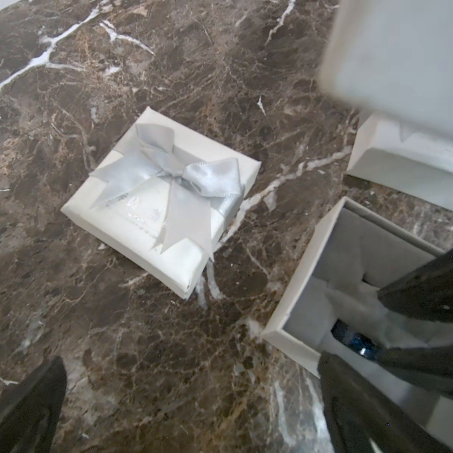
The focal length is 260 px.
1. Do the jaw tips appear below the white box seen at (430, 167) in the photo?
yes
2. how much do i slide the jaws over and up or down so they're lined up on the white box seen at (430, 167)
right by 13.4 cm, up by 5.0 cm
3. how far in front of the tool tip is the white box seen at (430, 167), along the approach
approx. 7.9 cm
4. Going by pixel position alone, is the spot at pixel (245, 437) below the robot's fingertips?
yes
